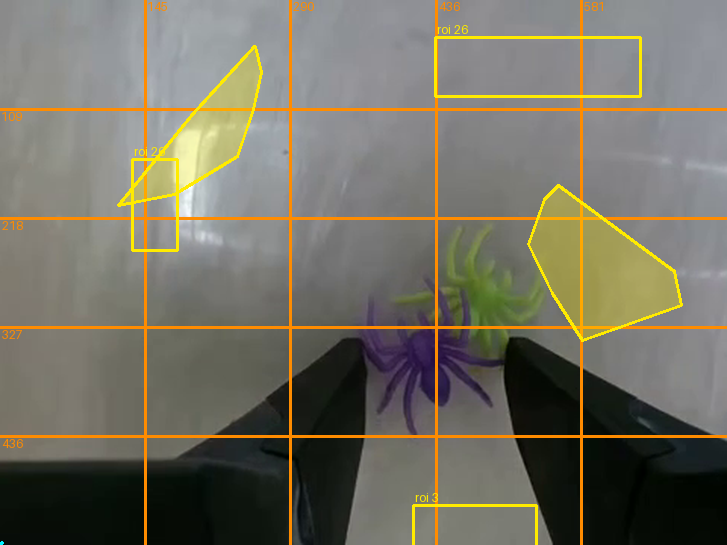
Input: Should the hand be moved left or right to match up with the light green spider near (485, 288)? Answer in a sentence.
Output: The answer is right.
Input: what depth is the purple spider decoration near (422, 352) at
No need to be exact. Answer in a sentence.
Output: It's about 10 centimetres away.
